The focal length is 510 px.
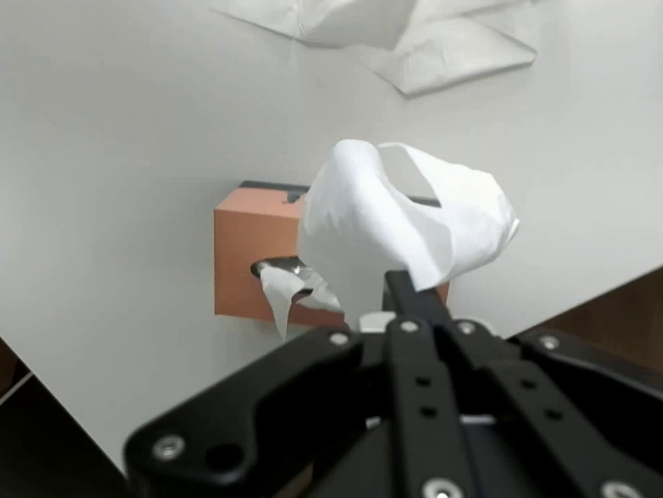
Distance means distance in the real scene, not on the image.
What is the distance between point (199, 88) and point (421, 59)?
247 millimetres

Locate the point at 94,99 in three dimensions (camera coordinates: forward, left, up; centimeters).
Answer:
(58.3, 27.6, 17.3)

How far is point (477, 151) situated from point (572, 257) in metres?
0.178

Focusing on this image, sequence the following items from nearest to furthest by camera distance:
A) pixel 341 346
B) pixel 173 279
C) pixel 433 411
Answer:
pixel 433 411, pixel 341 346, pixel 173 279

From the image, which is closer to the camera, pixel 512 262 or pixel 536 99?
pixel 536 99

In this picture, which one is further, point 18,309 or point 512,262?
point 18,309

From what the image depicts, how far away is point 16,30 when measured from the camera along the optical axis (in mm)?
561

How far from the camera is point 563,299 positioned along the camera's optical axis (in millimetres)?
638

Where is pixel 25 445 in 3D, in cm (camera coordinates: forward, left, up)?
(123.1, 75.7, -48.6)

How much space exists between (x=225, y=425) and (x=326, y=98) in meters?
0.516

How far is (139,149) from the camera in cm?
60.0

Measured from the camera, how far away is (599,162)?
0.577m

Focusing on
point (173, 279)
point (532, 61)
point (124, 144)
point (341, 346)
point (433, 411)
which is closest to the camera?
point (433, 411)

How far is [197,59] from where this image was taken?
1.836 feet

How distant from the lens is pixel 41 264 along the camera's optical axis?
669 millimetres

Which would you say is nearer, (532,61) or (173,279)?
(532,61)

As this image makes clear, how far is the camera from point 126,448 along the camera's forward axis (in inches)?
3.29

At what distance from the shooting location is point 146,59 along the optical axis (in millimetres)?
563

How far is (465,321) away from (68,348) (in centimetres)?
72.8

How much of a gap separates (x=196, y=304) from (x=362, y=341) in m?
0.584

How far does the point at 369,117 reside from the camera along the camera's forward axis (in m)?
0.571

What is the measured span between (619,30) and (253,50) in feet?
1.252

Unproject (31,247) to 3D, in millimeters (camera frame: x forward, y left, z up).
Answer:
(660, 397, 1)
